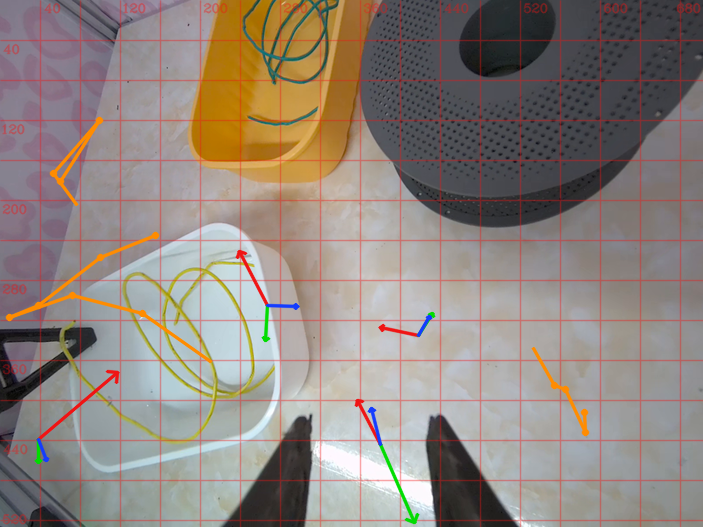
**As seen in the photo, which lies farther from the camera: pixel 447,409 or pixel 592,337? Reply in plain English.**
Pixel 447,409 is more distant.

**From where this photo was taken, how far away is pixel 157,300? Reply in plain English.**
Around 13.9in.

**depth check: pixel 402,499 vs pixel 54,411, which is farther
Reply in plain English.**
Pixel 54,411 lies farther out.

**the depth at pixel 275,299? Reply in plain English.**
Its depth is about 9.1in.

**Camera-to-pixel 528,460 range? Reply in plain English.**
About 7.6in from the camera.

